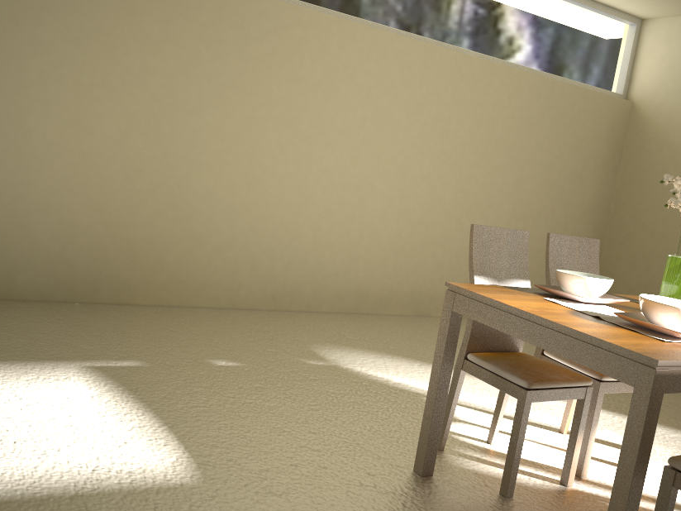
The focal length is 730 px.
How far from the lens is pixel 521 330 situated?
2.53 m

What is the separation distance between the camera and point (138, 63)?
470 centimetres

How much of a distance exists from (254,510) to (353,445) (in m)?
0.77

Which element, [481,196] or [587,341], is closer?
[587,341]

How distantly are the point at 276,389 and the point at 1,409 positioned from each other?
1.28 m

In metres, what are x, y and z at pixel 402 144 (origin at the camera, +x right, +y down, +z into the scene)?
(0.49, -0.88, 5.78)

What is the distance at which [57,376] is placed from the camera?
3.43 m

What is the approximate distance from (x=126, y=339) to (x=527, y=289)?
7.60ft

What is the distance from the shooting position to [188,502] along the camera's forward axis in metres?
2.46

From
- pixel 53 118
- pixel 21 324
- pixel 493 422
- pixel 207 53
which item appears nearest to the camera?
pixel 493 422

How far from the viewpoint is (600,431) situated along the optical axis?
12.8ft

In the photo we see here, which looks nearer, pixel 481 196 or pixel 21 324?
pixel 21 324

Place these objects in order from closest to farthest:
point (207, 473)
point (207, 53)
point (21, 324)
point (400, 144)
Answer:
point (207, 473)
point (21, 324)
point (207, 53)
point (400, 144)

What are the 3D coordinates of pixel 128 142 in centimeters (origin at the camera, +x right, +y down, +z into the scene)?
(-137, -73, 477)

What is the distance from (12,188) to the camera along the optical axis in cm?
450

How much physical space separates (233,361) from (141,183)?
149cm

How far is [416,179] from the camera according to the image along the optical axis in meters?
5.91

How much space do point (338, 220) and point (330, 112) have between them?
815 millimetres

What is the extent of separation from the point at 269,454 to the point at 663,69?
5588 mm

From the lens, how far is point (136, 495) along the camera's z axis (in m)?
2.45

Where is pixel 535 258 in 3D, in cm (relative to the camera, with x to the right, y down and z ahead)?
(180, 3, 672)

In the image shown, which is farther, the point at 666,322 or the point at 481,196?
the point at 481,196

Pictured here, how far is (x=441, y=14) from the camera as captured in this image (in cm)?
586
